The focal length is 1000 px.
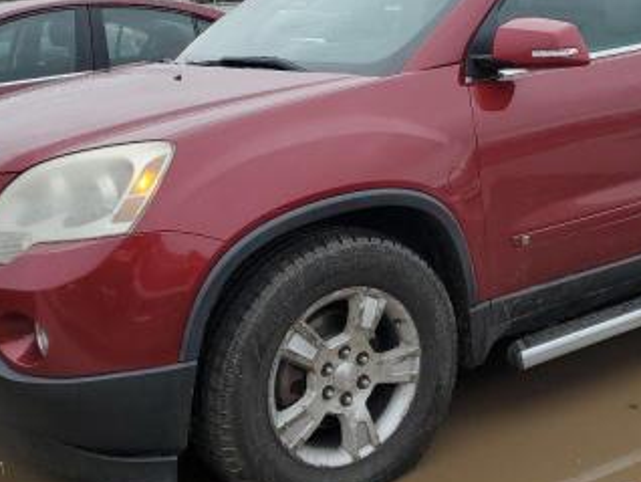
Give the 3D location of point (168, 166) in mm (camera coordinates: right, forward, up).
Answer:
(-398, 2695, 198)

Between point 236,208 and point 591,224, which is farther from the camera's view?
point 591,224

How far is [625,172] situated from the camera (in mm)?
3389

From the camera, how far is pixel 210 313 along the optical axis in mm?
2763

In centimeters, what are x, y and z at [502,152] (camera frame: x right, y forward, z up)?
(58, 313, 28)

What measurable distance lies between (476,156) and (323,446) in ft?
3.29

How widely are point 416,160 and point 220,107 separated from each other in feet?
1.94

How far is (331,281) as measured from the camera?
286 cm

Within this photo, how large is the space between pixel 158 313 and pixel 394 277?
27.8 inches

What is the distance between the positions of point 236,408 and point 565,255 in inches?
49.0

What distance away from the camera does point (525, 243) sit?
3.22 meters

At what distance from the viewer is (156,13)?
266 inches

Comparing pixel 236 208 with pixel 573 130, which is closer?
pixel 236 208

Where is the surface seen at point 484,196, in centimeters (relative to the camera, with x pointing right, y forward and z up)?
(52, 311, 14)

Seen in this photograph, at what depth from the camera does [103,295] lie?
2628mm

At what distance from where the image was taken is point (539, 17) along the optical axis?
3.33 meters

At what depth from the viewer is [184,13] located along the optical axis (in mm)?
6855

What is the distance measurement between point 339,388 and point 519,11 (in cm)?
140

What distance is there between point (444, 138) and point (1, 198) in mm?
1267

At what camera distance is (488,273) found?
125 inches
